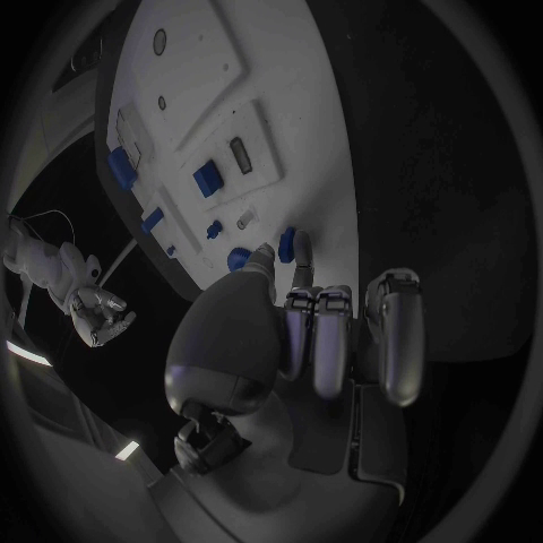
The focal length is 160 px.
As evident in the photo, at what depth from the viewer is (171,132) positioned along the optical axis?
0.112m

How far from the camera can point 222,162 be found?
4.68 inches

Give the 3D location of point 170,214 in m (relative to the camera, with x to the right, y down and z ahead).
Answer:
(-0.155, -0.070, 0.196)

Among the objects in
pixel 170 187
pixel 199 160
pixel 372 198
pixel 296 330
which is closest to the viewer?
pixel 296 330

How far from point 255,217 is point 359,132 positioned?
11.5 centimetres

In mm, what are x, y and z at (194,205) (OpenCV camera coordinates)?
(-106, -72, 183)

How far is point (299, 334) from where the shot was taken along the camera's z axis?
0.072m

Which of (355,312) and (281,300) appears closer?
(355,312)

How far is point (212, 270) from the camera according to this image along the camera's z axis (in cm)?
28.6

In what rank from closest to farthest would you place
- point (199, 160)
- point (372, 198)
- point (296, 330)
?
point (296, 330)
point (372, 198)
point (199, 160)

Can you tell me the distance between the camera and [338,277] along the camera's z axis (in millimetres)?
162

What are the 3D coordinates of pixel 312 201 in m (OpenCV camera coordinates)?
(0.032, -0.047, 0.120)

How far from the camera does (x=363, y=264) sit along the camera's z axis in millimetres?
142

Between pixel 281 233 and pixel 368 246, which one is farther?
pixel 281 233

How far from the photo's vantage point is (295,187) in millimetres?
118

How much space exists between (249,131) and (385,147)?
0.310ft

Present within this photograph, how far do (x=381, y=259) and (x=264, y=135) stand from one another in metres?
0.135

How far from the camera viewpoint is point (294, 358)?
0.234 ft

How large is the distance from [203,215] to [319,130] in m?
0.166

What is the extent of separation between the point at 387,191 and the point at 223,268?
24.8cm

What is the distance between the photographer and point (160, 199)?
18.4 centimetres

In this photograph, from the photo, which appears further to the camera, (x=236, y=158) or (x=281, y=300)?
(x=281, y=300)

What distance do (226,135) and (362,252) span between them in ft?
0.479
